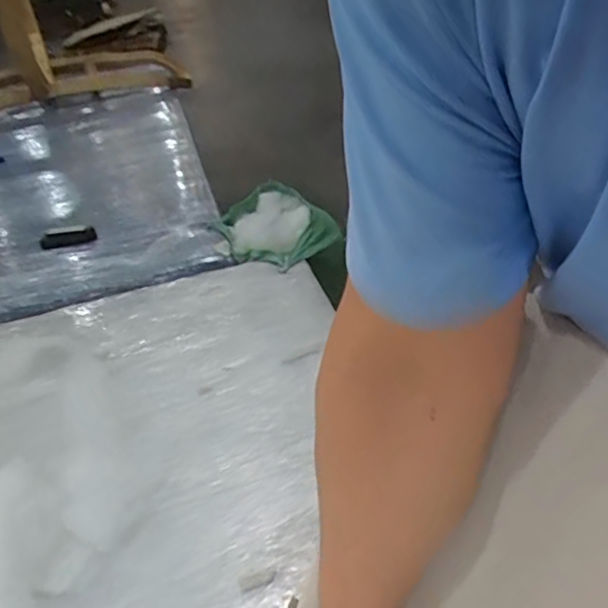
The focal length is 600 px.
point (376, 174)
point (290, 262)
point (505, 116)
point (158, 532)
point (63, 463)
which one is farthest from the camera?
point (290, 262)

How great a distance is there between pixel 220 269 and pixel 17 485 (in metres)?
0.508

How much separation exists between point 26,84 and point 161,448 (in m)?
1.965

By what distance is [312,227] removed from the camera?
3.760 feet

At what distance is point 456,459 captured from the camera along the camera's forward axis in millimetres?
333

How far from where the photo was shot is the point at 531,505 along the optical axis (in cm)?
35.2

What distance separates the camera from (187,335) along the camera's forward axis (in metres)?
0.944

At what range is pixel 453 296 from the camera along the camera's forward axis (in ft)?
0.901

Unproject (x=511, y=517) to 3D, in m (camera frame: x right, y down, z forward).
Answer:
(0.125, 0.128, 0.361)

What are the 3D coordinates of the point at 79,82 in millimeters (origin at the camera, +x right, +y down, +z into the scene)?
(-830, -819, 2217)

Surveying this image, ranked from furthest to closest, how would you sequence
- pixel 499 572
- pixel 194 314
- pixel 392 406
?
1. pixel 194 314
2. pixel 499 572
3. pixel 392 406

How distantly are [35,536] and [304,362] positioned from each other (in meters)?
0.406

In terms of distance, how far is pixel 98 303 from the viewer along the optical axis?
1056 mm

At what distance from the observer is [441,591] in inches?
15.52

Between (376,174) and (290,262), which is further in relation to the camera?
(290,262)

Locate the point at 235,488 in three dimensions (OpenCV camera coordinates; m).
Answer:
(-0.081, 0.218, 0.710)

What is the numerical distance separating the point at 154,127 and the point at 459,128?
178.9cm

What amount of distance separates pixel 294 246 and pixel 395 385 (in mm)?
819

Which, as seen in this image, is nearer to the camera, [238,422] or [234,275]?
[238,422]

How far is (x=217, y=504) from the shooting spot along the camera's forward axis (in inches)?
27.35

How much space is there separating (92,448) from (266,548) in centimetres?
27.3

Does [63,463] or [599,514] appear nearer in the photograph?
[599,514]

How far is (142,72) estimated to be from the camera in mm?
2343
